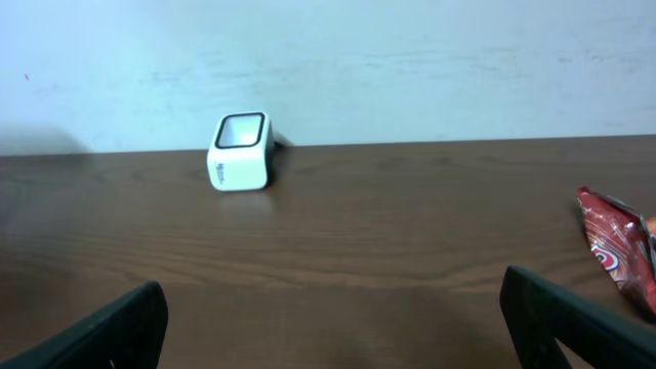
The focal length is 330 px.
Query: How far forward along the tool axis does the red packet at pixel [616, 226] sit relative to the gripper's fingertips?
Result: Looks like 21.1 centimeters.
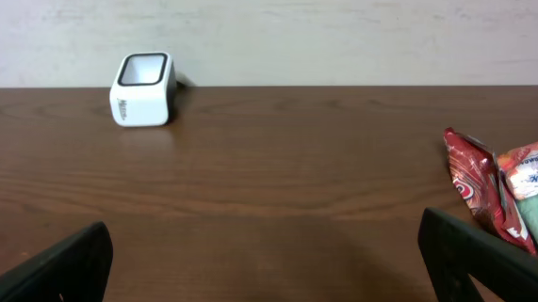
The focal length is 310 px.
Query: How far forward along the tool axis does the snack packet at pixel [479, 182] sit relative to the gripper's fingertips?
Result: Looks like 20.8 centimeters.
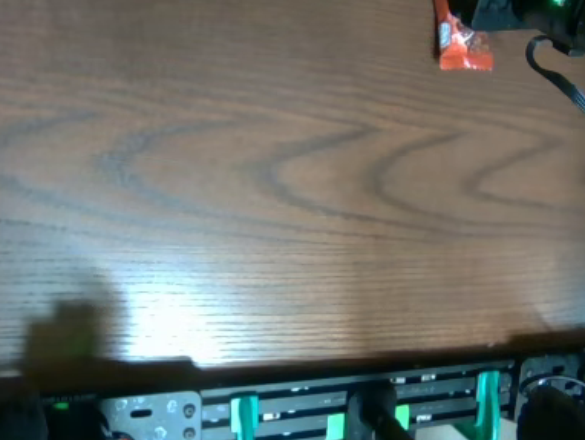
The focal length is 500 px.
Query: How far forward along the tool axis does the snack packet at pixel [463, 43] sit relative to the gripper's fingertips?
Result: Looks like 36.5 centimeters.
